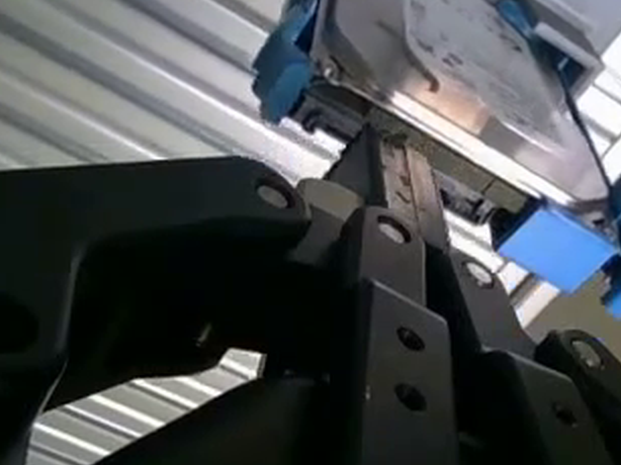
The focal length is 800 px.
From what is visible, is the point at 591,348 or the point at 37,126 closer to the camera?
the point at 591,348

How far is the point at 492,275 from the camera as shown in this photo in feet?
0.420

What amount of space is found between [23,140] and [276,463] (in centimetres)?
32.8

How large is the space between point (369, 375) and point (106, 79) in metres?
0.299

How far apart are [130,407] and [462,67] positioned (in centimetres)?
32.2

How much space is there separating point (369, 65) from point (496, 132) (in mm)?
39

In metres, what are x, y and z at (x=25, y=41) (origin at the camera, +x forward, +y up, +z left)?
(0.347, 0.082, 0.122)

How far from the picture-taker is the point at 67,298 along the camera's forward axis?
0.079m

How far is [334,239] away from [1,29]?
0.276 m

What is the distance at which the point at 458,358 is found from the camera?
109mm

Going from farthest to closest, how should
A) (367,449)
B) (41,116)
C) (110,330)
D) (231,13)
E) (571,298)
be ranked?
1. (571,298)
2. (41,116)
3. (231,13)
4. (110,330)
5. (367,449)

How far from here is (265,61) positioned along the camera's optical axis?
7.45 inches

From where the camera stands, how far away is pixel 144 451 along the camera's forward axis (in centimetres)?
7.5

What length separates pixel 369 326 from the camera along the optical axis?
92 mm

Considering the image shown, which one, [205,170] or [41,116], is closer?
[205,170]

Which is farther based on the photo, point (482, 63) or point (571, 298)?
point (571, 298)

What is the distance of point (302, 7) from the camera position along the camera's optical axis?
20.1 cm

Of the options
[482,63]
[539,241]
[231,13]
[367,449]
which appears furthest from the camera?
[231,13]

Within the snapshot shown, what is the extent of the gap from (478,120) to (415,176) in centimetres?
6.1

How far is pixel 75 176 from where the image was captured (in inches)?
3.78

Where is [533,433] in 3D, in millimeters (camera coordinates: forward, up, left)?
(88, -22, -25)

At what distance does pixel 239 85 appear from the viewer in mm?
354

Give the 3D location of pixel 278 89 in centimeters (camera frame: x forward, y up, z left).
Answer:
(18.1, 3.2, 0.7)
